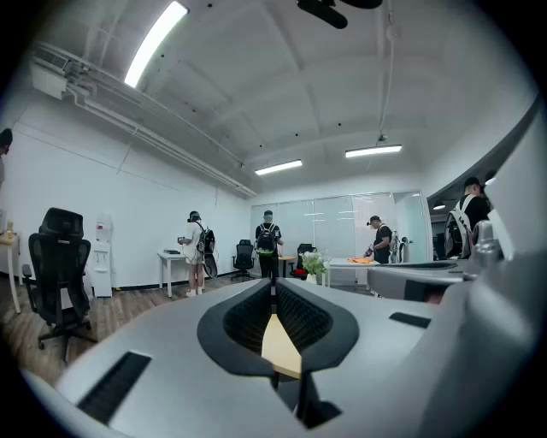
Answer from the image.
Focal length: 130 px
Camera distance of point (329, 137)? About 2.69 m
Camera distance of point (197, 287)? About 2.11 m
Camera distance of point (306, 195)? About 3.90 m
Camera distance of point (301, 125)? About 2.74 m
Camera distance of point (343, 160)? About 3.56 m
